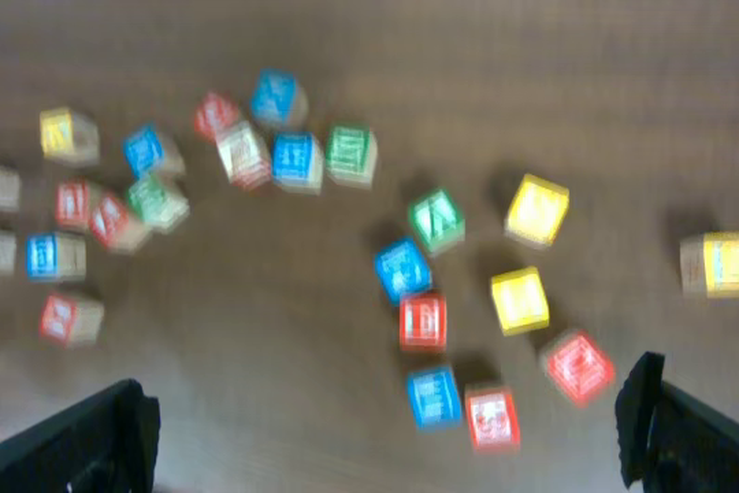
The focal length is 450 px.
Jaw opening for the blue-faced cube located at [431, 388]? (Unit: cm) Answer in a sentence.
The breadth of the blue-faced cube located at [431, 388] is about 3.1 centimetres.
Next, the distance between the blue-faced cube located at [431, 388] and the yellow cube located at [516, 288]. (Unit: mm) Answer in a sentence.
The blue-faced cube located at [431, 388] and the yellow cube located at [516, 288] are 87 millimetres apart.
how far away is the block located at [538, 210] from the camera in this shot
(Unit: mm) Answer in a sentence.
In this image, the depth of the block located at [538, 210] is roughly 294 millimetres.
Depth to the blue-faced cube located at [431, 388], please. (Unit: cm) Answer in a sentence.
Seen from the camera, the blue-faced cube located at [431, 388] lies at a depth of 29.4 centimetres.
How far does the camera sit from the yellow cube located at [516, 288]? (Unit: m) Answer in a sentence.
The depth of the yellow cube located at [516, 288] is 0.291 metres.
